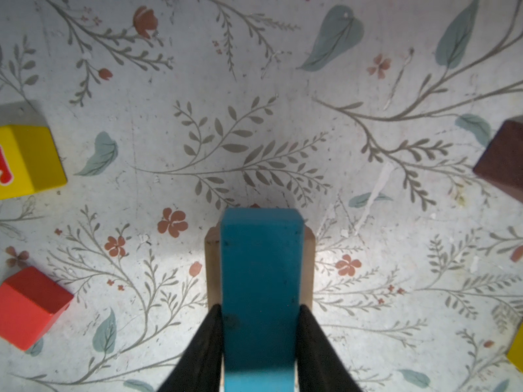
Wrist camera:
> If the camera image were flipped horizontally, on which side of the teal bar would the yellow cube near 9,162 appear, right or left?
Right
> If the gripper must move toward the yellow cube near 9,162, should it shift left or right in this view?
Left
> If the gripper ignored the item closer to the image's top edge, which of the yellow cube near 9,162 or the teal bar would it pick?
The teal bar
